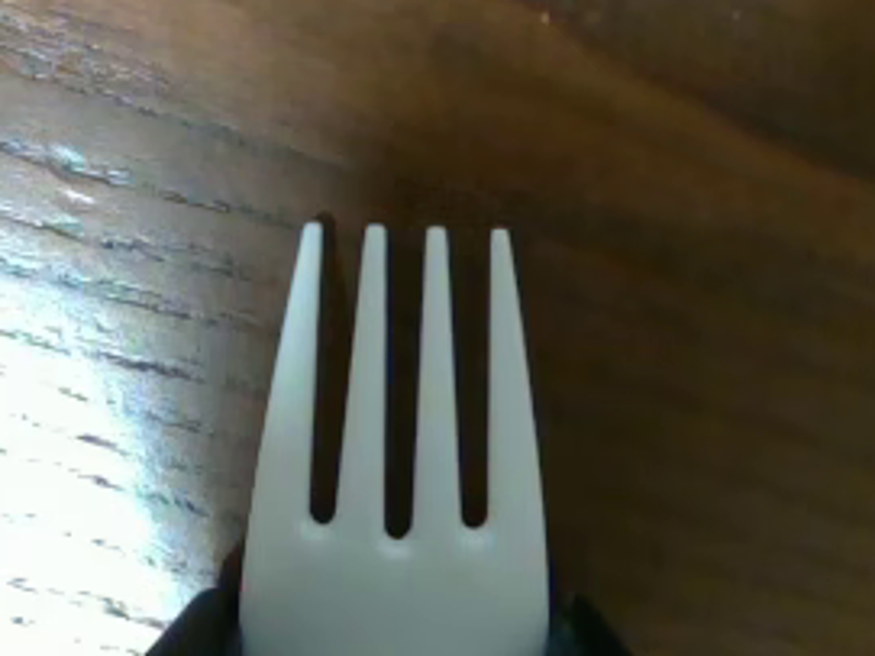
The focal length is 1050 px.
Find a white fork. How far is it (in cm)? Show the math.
Position in the image: (389, 622)
Edges: (246, 546), (543, 556)
Apparent size = √((543 − 246)² + (556 − 546)²) = 297 px
True size ≈ 2.4 cm
Distance from the camera = focal length × true size ÷ apparent size = 1050 × 2.4 ÷ 297 = 8.5 cm
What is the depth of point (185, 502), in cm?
9.4
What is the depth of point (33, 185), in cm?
8.7
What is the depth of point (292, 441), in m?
0.087
